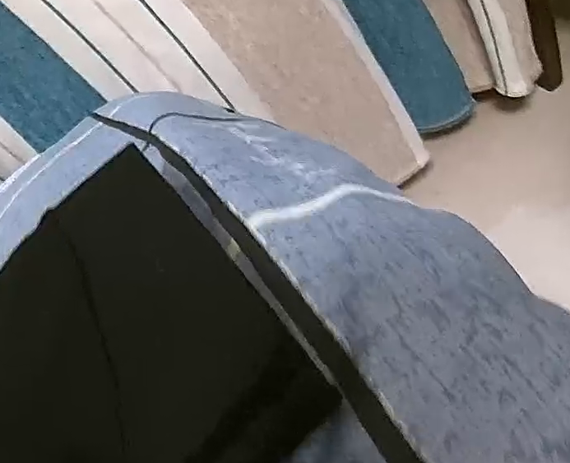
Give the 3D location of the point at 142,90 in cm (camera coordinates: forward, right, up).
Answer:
(61.3, -16.7, 18.4)

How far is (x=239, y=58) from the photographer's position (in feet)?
2.051

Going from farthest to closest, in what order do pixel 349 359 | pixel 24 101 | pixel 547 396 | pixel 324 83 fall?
pixel 324 83, pixel 24 101, pixel 349 359, pixel 547 396

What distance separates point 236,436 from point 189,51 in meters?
0.578

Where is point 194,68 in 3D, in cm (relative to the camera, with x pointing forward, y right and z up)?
(63.2, -10.4, 21.3)

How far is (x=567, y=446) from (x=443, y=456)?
1.28 inches

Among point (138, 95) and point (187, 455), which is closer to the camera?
point (187, 455)

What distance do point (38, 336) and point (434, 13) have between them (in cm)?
75.5

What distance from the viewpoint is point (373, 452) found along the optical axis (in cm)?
11.3

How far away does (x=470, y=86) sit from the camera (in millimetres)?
814

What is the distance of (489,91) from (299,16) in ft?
1.445

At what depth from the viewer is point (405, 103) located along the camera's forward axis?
764 millimetres

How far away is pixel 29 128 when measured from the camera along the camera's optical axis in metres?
0.529

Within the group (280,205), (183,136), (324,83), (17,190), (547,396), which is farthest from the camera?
(324,83)

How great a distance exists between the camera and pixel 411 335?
137mm

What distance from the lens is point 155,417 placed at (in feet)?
0.423

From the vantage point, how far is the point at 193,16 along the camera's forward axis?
1.910 feet

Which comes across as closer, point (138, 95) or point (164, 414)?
point (164, 414)

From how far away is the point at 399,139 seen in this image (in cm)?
74.3

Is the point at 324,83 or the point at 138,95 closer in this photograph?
the point at 138,95

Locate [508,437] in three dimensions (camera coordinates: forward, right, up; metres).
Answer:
(0.105, 0.056, -0.043)

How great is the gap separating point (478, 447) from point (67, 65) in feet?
1.874

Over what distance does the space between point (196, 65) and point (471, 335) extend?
57.6cm
